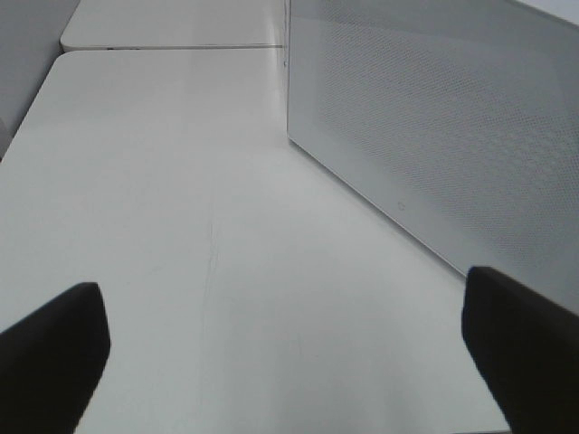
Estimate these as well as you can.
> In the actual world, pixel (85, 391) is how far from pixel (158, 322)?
0.303 meters
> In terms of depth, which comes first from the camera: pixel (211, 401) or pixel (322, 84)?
Pixel (211, 401)
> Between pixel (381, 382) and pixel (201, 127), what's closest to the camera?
Pixel (381, 382)
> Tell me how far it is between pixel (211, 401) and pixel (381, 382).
0.137 meters
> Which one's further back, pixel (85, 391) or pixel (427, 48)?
Pixel (427, 48)
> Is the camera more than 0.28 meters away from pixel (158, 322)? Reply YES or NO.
YES
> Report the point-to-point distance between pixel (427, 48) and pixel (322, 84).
0.133 meters
